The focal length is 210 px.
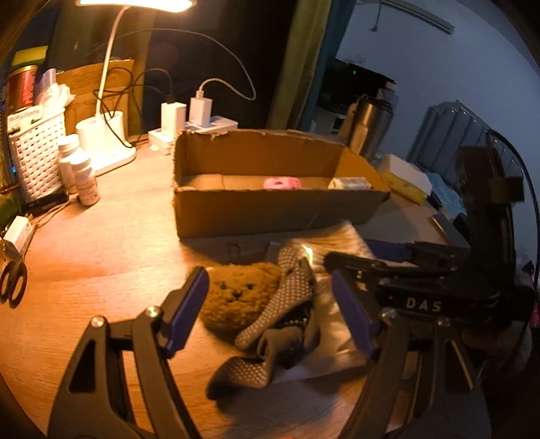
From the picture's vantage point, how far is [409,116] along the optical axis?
1502 millimetres

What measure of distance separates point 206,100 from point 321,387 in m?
0.465

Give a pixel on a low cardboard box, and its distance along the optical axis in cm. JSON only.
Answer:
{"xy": [270, 209], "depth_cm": 19.3}

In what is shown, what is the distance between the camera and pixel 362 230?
27.3 cm

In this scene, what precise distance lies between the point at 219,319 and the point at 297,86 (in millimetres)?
1000

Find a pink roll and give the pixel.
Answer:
(281, 183)

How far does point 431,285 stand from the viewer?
83 millimetres

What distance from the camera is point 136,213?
206 millimetres

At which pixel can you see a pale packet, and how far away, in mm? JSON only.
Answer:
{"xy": [351, 183], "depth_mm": 251}

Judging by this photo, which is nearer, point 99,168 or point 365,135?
point 99,168

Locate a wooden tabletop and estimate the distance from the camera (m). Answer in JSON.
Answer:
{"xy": [101, 249], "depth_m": 0.157}

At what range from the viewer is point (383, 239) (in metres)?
0.268

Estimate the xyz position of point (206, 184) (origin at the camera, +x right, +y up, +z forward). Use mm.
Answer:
(-81, 43, 261)

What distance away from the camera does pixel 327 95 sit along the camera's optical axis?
141.7 centimetres

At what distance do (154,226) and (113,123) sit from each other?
216 mm

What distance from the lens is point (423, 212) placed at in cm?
36.7

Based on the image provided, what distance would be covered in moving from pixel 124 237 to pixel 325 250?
20.3cm

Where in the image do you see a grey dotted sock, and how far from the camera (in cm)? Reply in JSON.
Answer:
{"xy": [283, 304], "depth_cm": 12.3}

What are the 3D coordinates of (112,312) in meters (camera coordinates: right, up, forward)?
(-0.127, -0.077, 0.119)

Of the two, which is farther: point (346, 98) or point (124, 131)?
point (346, 98)

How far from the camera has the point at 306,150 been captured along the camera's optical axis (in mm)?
306

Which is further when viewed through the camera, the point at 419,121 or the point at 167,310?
the point at 419,121

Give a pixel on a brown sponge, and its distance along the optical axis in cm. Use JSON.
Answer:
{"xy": [236, 304], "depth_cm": 13.1}
